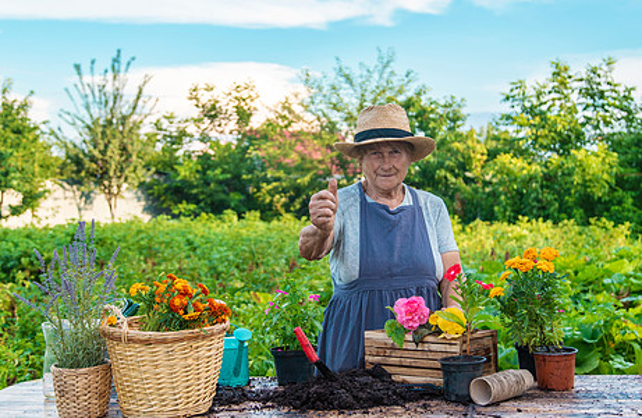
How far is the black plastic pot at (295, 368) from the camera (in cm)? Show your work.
Edges: (274, 366), (313, 366)
Physical span: about 13.1 cm
Span in pixels = 313 - 274 = 39 px
Focal length: about 630 px
Depth = focal length * physical span / span in pixels = 630 * 13.1 / 39 = 211.6 cm
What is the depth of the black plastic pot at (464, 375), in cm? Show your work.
Edges: (462, 354), (462, 403)
Physical span: about 14.3 cm
Span in pixels = 403 - 354 = 49 px
Depth = focal length * physical span / span in pixels = 630 * 14.3 / 49 = 183.9 cm
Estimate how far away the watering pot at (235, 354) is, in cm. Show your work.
Edges: (237, 328), (233, 387)
Physical span: about 20.0 cm
Span in pixels = sqrt((237 - 233)^2 + (387 - 328)^2) = 59 px
Depth = focal length * physical span / span in pixels = 630 * 20.0 / 59 = 213.6 cm
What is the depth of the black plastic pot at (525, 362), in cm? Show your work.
Edges: (515, 344), (535, 380)
Physical span: about 13.5 cm
Span in pixels = sqrt((535 - 515)^2 + (380 - 344)^2) = 41 px
Depth = focal length * physical span / span in pixels = 630 * 13.5 / 41 = 207.4 cm
